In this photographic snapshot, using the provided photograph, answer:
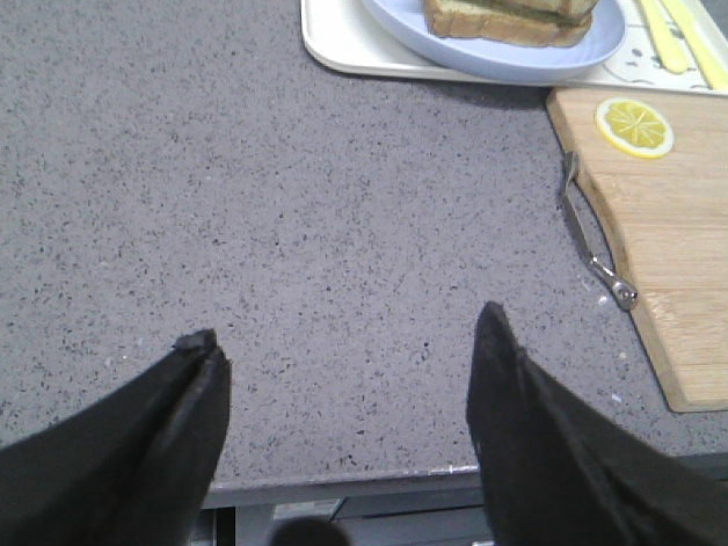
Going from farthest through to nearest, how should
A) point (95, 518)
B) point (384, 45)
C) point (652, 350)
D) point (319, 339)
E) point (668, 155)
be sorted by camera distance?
point (384, 45)
point (668, 155)
point (652, 350)
point (319, 339)
point (95, 518)

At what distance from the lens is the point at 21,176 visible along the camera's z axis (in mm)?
315

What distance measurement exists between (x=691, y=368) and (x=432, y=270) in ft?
0.471

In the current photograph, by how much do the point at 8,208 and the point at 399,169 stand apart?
0.737 feet

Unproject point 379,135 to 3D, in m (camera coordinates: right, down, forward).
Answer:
(0.011, -0.094, 0.382)

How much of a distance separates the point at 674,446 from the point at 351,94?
0.290m

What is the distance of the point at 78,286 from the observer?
0.287m

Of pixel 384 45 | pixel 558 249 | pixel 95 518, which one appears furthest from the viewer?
pixel 384 45

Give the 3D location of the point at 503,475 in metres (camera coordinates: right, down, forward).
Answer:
(0.025, 0.036, 0.102)

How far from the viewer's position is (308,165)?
0.358 meters

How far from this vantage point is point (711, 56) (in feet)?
1.614

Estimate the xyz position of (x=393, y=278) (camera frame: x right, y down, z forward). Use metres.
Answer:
(0.017, 0.003, 0.324)

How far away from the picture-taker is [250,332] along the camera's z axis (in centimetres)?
29.2

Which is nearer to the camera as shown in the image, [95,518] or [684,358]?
[95,518]

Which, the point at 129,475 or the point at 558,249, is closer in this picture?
the point at 129,475

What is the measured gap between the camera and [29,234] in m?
0.298

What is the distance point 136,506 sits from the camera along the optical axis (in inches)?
3.10

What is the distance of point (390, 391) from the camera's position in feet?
0.946

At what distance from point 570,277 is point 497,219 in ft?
0.184

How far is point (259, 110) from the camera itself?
375 mm

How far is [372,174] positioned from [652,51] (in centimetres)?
30.3

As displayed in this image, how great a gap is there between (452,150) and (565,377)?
167 millimetres

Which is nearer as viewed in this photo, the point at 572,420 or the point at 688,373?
the point at 572,420
